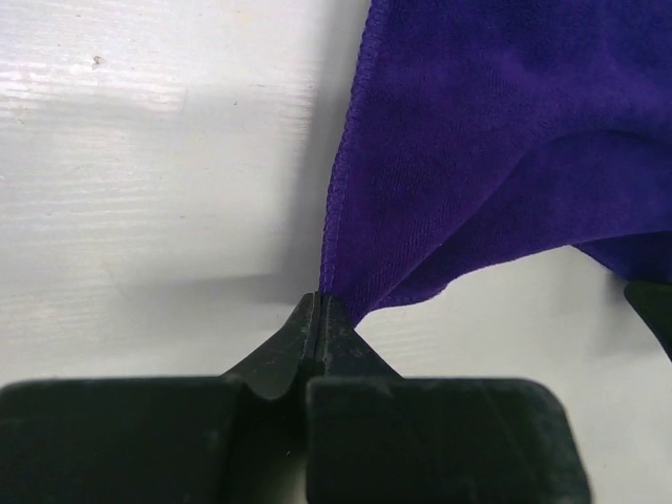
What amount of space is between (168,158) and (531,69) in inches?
5.74

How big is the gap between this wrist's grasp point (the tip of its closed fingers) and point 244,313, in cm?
4.1

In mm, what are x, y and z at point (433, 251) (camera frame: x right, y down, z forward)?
(38, -3, 165)

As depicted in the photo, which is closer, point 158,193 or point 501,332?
point 158,193

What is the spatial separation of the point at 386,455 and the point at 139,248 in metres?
0.145

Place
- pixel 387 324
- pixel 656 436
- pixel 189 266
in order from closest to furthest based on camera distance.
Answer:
pixel 189 266 → pixel 387 324 → pixel 656 436

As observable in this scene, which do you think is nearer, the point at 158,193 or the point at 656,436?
the point at 158,193

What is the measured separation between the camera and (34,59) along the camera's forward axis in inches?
4.97

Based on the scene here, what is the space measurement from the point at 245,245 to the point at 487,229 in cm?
10.4

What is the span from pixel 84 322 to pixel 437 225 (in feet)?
0.458

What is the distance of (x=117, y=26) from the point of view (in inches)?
5.14

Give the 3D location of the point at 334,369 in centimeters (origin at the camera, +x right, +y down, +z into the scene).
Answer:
(-0.1, 2.2, 8.1)

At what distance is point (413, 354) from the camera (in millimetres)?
206

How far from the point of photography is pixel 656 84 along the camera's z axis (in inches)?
7.27

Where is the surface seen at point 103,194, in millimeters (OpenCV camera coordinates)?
(-82, -22, 143)

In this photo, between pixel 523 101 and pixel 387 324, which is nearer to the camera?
pixel 523 101

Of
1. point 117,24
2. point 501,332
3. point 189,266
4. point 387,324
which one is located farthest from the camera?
point 501,332

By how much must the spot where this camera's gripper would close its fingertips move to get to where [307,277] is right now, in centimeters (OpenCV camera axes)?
(-0.8, -0.8, 2.7)

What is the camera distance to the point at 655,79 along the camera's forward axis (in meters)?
0.184

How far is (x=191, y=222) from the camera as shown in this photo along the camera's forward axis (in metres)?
0.155

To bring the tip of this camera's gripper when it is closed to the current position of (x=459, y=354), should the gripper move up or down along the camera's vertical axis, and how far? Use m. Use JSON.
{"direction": "down", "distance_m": 0.035}

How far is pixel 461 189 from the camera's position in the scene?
0.539 feet

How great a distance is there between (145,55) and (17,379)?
0.126m

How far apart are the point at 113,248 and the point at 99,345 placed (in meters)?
0.039

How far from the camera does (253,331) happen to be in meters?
0.175

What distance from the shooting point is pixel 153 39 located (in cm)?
13.5

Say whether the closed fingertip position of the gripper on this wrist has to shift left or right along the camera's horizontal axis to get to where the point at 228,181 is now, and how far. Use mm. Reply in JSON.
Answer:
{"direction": "left", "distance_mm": 36}
